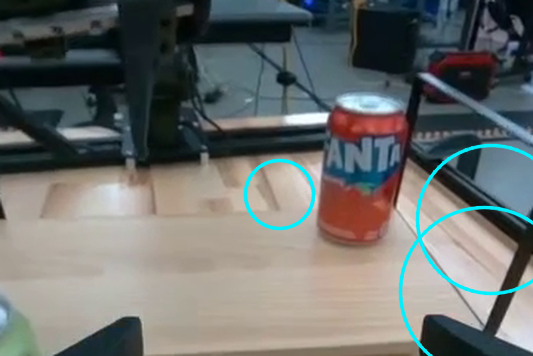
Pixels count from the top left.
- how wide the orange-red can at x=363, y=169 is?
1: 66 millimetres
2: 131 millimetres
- 1
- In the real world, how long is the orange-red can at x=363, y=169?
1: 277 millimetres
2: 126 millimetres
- 2
